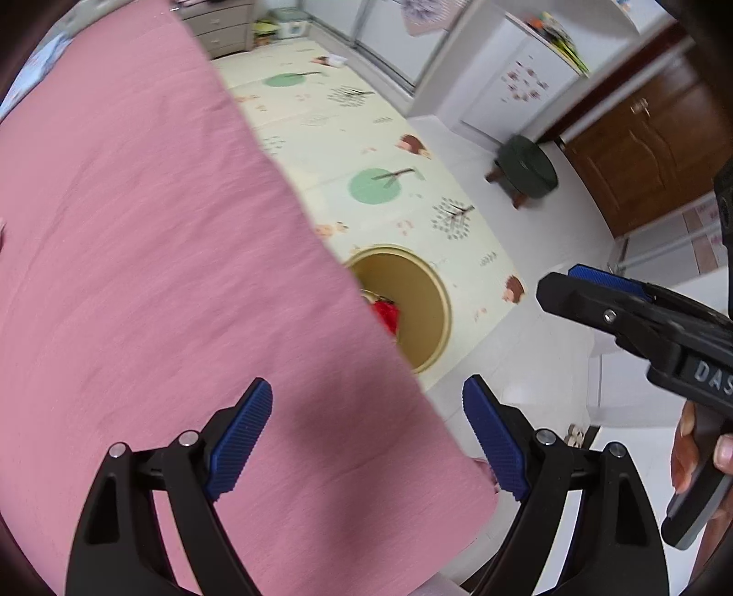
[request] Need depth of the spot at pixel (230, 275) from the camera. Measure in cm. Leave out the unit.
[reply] 25.1
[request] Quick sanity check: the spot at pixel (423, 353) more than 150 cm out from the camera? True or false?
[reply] false
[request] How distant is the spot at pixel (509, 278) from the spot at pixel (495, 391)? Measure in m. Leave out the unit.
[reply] 0.455
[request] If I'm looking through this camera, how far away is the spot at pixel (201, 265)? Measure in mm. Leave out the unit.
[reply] 243
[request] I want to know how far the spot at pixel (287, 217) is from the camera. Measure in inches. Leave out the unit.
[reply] 11.5
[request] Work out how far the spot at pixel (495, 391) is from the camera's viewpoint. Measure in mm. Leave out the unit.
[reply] 913
